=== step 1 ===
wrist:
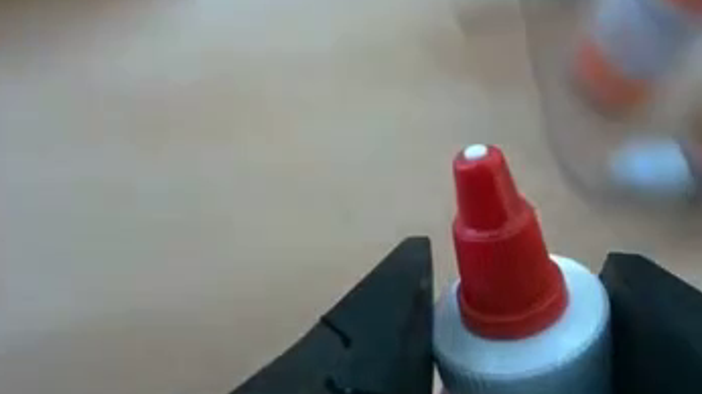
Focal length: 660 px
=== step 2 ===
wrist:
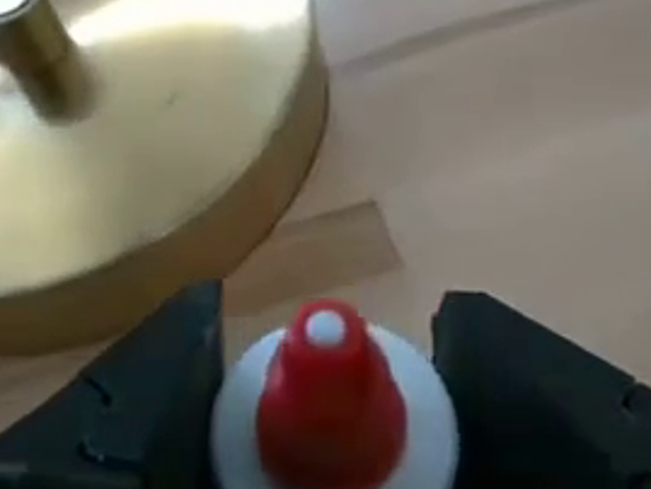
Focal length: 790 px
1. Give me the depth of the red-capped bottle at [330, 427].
Around 8.0 cm
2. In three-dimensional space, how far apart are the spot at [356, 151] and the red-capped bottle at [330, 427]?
Around 14.9 cm
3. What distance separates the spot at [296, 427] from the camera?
Around 8.1 cm
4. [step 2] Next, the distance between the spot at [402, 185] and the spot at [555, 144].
Around 4.3 cm
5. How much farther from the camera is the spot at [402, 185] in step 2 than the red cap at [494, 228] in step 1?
12.9 cm
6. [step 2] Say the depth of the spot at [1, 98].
Around 20.8 cm
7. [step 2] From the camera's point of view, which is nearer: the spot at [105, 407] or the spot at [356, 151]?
The spot at [105, 407]
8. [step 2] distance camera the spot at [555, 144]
Around 21.6 cm
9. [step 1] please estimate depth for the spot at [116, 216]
Around 21.0 cm
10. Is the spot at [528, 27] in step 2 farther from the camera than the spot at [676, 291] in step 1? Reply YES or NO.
YES
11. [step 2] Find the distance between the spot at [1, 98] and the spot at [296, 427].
Around 16.5 cm
